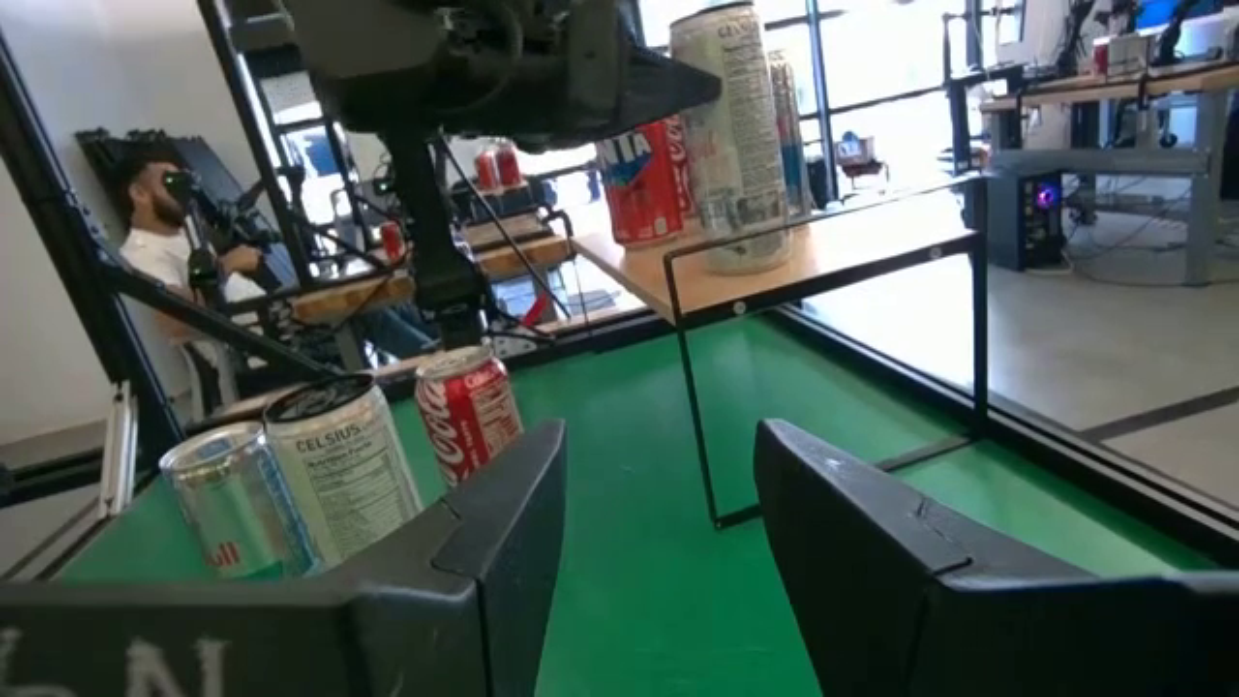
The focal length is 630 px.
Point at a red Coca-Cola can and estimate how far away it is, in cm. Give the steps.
Location: (634, 153)
Endpoints: (606, 192), (676, 178)
Apparent span = √((676 − 606)² + (192 − 178)²) = 71 px
Actual span ≈ 6.4 cm
Depth = focal length × actual span ÷ apparent span = 630 × 6.4 ÷ 71 = 56.8 cm
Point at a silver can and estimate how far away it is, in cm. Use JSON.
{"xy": [333, 434], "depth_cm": 33.3}
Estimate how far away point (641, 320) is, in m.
0.85
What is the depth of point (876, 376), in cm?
58.1
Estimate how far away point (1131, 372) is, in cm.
209.1
